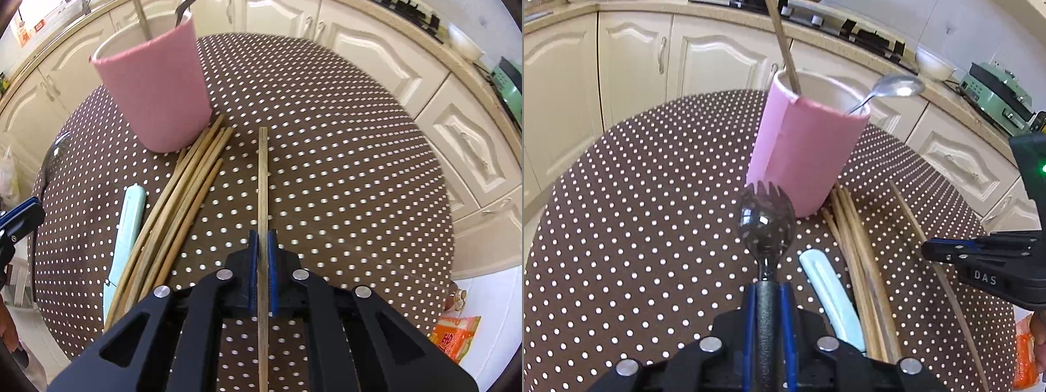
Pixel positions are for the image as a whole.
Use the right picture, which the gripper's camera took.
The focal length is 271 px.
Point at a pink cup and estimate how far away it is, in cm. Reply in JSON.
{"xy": [801, 148], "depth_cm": 18.5}
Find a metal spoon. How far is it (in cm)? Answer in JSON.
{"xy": [897, 88], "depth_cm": 18.0}
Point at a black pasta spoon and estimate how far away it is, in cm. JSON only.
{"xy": [765, 221], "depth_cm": 13.6}
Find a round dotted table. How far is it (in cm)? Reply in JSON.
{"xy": [622, 202], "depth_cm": 20.6}
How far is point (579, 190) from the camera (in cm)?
20.0
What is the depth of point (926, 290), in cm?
22.3
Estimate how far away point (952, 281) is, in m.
0.239
